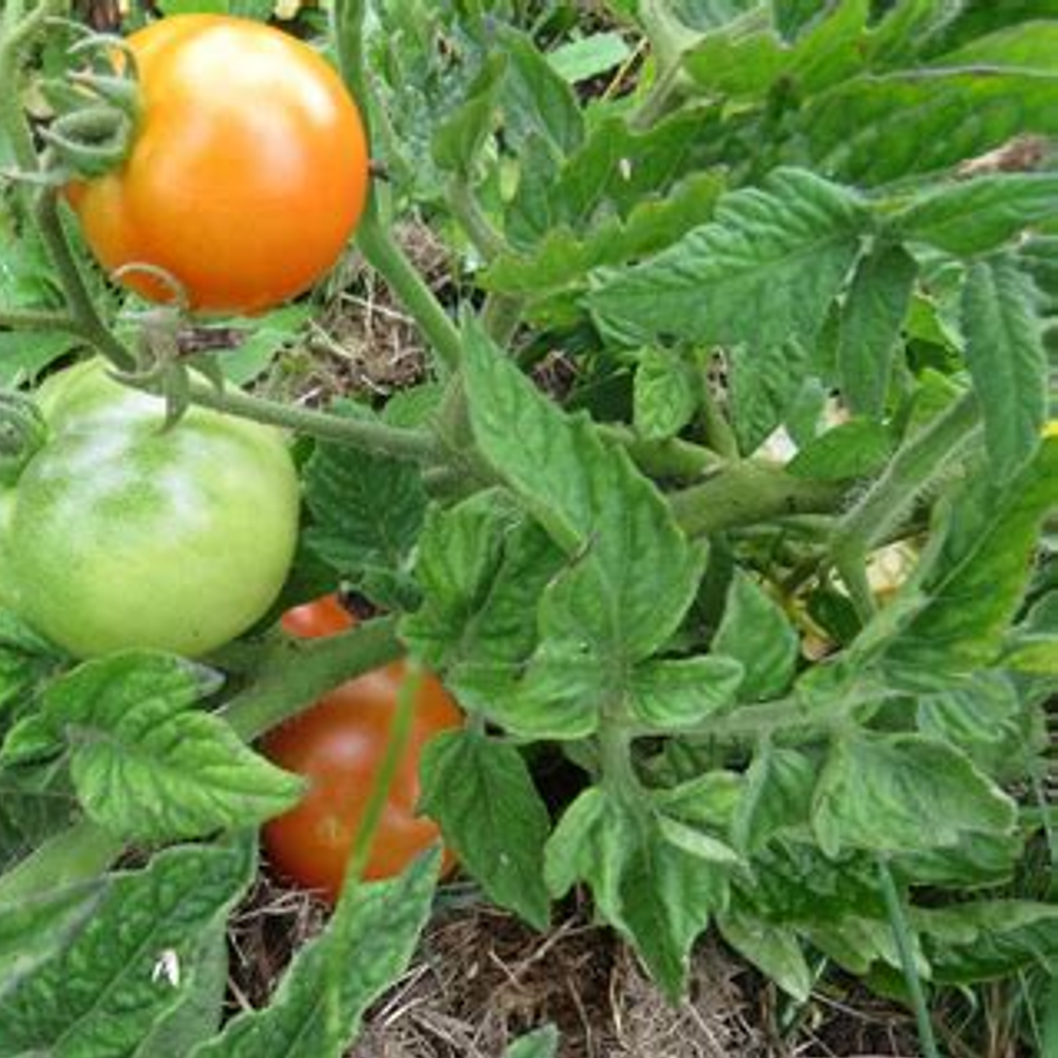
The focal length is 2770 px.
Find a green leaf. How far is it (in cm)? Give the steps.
Pixel: (585, 512)
Edge pixels: (469, 330), (664, 641)
Apparent size = √((664 - 469)² + (641 - 330)²) = 367 px
True size ≈ 7.2 cm
Depth = focal length × true size / apparent size = 2770 × 7.2 / 367 = 54.3 cm
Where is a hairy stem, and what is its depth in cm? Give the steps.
Pixel: (316, 422)
Edge pixels: (137, 386), (442, 452)
Apparent size = √((442 - 137)² + (452 - 386)²) = 312 px
True size ≈ 6.9 cm
Depth = focal length × true size / apparent size = 2770 × 6.9 / 312 = 61.3 cm
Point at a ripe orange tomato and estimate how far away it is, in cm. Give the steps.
Pixel: (230, 167)
Edge pixels: (194, 306), (270, 28)
Apparent size = √((270 - 194)² + (306 - 28)²) = 288 px
True size ≈ 5.7 cm
Depth = focal length × true size / apparent size = 2770 × 5.7 / 288 = 54.8 cm
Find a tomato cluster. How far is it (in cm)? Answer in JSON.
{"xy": [140, 469], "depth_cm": 59.2}
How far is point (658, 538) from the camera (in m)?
0.543
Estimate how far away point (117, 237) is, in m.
0.550
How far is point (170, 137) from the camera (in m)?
0.539
